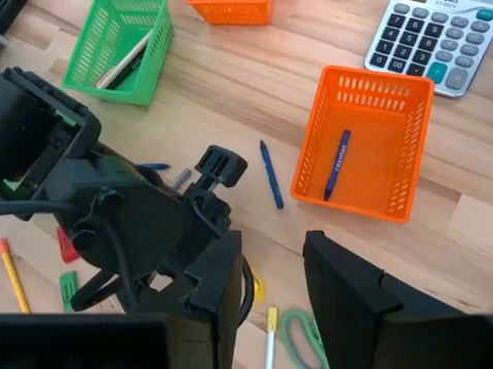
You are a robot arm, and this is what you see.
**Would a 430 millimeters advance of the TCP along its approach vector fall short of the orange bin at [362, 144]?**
Nope

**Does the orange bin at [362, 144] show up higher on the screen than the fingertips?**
Yep

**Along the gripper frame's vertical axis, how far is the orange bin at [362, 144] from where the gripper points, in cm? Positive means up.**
-3.3

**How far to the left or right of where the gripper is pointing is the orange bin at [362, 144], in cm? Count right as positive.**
12.5

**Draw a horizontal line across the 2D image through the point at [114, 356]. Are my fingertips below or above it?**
Above

